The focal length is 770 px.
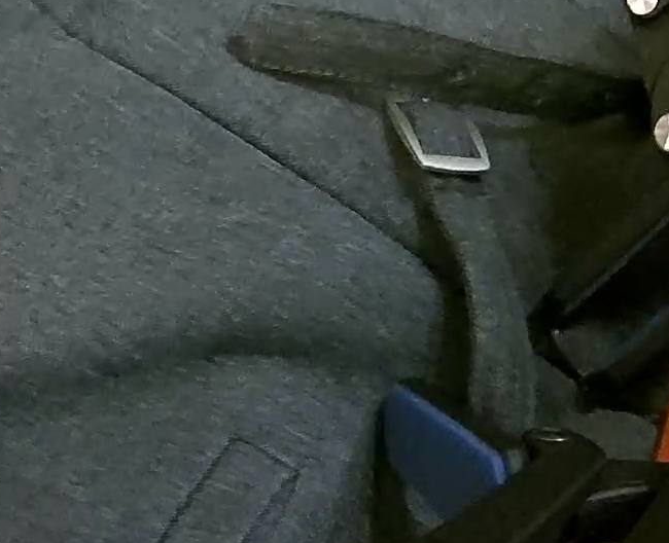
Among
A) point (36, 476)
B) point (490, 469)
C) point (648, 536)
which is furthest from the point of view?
point (36, 476)

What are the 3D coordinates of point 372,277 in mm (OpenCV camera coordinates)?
(8, 1, 169)

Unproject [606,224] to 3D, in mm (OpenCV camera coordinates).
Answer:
(69, -10, 185)

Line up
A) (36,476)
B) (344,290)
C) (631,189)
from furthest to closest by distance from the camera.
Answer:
(631,189), (344,290), (36,476)

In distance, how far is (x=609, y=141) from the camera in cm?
19.3

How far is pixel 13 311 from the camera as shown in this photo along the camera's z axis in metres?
0.143

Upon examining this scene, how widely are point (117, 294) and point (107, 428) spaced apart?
0.090 feet

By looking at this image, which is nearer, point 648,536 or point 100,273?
point 648,536

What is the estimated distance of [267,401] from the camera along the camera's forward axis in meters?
0.153

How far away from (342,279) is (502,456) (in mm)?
66

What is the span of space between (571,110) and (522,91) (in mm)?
16

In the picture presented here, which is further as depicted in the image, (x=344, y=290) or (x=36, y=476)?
(x=344, y=290)

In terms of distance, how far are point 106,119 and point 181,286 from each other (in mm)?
43

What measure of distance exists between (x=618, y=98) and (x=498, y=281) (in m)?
0.066

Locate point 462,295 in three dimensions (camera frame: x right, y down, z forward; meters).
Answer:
(0.029, 0.006, 0.172)

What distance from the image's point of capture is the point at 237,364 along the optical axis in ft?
0.508

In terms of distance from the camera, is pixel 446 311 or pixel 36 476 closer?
pixel 36 476

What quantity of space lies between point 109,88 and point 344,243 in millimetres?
64

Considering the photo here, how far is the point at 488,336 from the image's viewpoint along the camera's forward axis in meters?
0.159

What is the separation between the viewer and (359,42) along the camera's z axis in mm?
180

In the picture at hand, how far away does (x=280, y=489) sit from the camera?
0.478 ft

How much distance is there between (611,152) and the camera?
192mm

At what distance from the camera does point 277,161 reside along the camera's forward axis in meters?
0.175
